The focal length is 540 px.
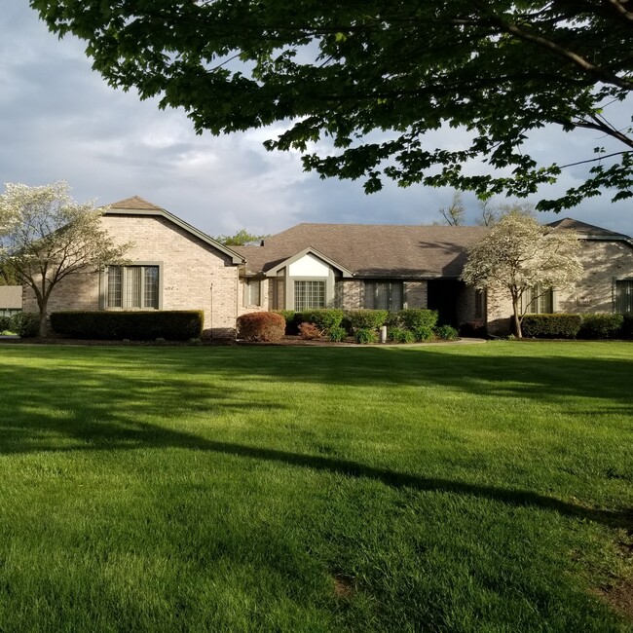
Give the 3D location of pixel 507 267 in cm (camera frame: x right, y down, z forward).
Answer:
(926, -238, 2594)

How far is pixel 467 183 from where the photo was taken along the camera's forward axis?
230 inches

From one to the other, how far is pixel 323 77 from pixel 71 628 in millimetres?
3938

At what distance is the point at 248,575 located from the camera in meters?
3.05

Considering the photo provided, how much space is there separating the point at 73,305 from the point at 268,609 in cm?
2432

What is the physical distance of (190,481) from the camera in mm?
4551

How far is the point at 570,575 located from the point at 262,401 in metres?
5.77

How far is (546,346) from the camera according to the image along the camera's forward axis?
72.3 feet

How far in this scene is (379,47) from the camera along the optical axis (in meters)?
4.09

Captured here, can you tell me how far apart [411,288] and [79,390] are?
22211mm

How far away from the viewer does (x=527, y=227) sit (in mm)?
26062

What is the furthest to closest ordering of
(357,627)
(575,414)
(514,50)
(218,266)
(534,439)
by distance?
(218,266) > (575,414) > (534,439) > (514,50) > (357,627)

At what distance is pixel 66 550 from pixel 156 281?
22545 mm

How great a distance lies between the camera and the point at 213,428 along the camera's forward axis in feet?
21.5

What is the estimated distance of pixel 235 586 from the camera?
291cm

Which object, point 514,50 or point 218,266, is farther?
point 218,266

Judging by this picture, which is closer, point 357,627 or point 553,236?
point 357,627

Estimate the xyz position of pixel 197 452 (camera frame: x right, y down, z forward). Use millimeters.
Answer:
(-1209, 1377, 5434)

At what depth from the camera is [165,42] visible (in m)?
3.54

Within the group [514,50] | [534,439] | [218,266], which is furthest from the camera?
[218,266]

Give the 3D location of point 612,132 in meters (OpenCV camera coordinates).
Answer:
(2.62, -1.62, 4.75)

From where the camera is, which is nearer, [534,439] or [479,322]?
[534,439]

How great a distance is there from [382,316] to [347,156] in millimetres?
20767
